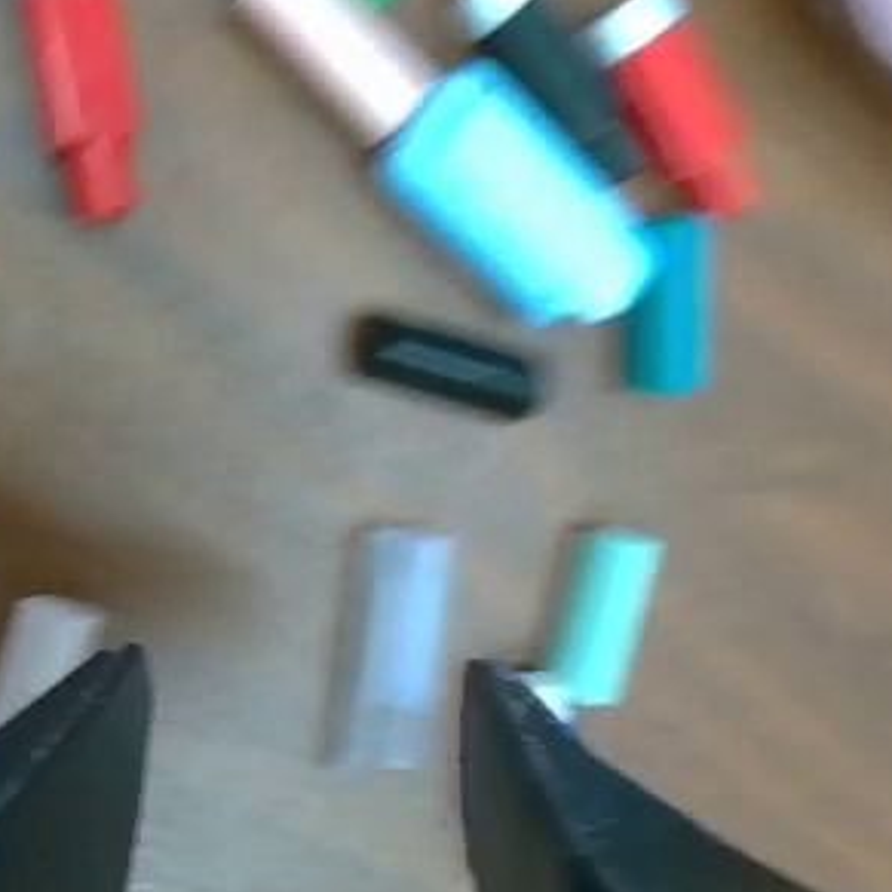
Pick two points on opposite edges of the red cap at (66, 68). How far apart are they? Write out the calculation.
Actual size ≈ 1.5 cm
Opposite edges: (28, 75), (131, 58)
Size in the image = sqrt((131 - 28)^2 + (75 - 58)^2) = 104 px
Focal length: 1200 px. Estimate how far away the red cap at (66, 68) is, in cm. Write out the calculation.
Depth = focal length * actual size / size in the image = 1200 * 1.5 / 104 = 17.3 cm
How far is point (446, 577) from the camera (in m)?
0.209
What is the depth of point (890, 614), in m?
0.245
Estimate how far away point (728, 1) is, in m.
0.213
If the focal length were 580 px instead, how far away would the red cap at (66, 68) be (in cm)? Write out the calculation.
Depth = focal length * actual size / size in the image = 580 * 1.5 / 104 = 8.4 cm
